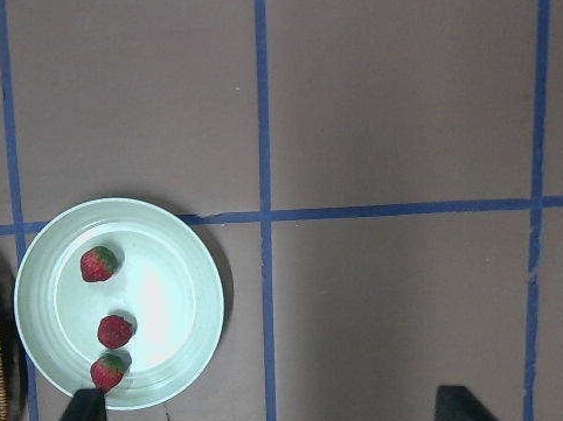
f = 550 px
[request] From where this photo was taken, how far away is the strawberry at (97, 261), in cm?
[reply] It's roughly 49cm from the lens.
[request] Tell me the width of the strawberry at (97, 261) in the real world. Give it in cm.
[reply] It measures about 3cm.
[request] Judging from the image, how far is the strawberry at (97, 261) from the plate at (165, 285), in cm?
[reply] It comes to 7cm.
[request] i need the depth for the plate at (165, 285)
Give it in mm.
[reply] Depth: 510mm.
